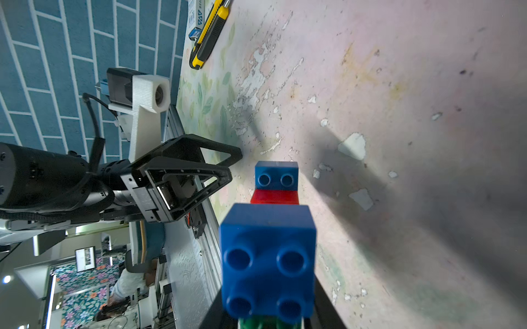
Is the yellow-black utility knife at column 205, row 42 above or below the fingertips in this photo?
Above
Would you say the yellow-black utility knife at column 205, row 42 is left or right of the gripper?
left
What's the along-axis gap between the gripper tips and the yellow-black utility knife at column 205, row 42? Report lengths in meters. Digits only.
0.291
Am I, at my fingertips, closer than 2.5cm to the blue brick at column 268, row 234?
Nope
